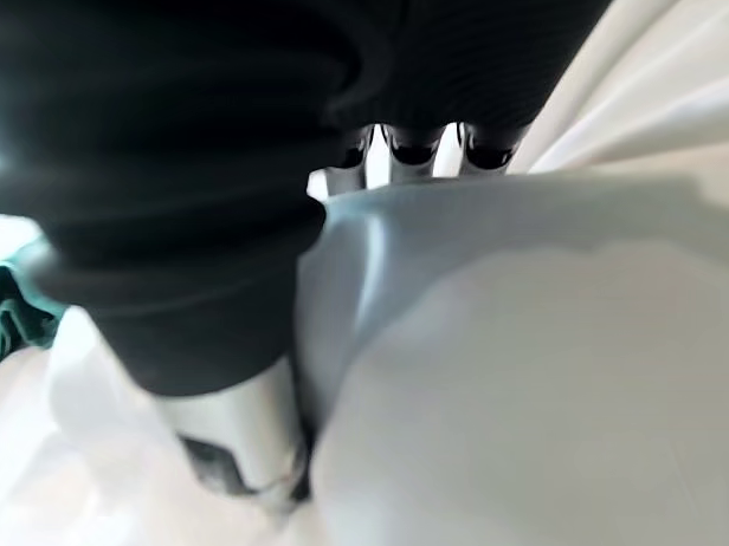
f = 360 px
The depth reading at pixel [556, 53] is 7.0 cm.
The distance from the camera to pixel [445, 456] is 8.4 cm.
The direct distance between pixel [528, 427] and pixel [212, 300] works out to 7.6 cm.
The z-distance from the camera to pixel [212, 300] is 6.6 cm.
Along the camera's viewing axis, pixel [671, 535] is 7.3 cm out.
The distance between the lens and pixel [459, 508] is 8.0 cm.
